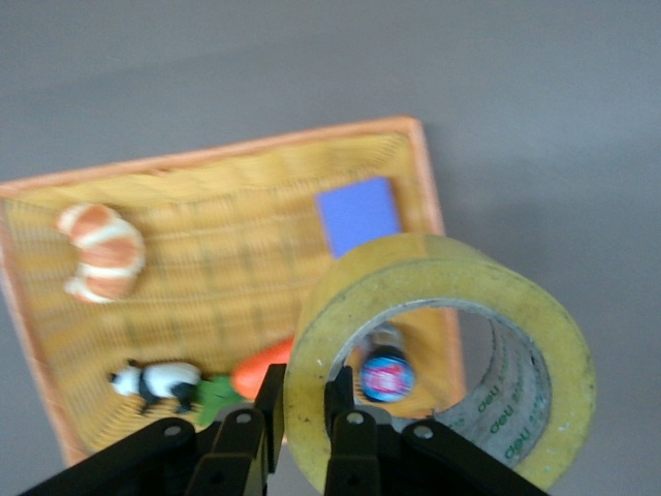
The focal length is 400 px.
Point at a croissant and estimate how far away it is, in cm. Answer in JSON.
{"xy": [102, 251], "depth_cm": 37.0}
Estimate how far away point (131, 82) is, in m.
0.40
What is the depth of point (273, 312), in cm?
42.6
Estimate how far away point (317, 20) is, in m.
0.38
